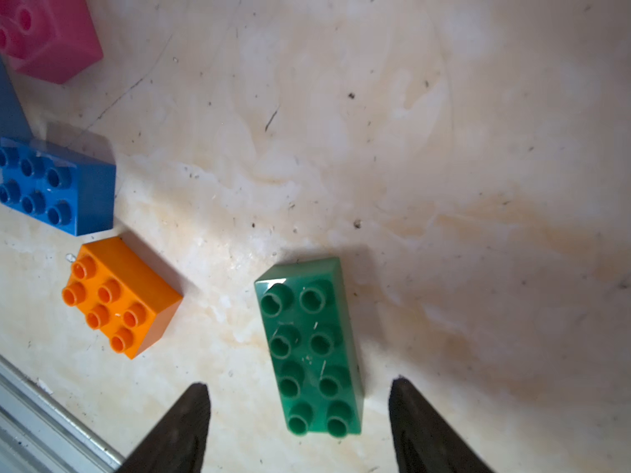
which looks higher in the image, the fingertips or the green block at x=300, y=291 the green block at x=300, y=291
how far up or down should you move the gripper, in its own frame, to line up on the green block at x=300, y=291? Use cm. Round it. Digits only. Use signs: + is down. -3
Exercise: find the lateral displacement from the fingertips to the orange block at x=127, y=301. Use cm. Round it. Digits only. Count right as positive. -8
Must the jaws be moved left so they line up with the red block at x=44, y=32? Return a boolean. true
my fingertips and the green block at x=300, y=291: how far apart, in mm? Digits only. 36
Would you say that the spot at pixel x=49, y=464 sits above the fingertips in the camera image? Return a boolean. false
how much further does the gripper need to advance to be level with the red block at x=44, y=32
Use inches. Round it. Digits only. 3
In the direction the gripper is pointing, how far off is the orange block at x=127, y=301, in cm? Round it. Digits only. 4
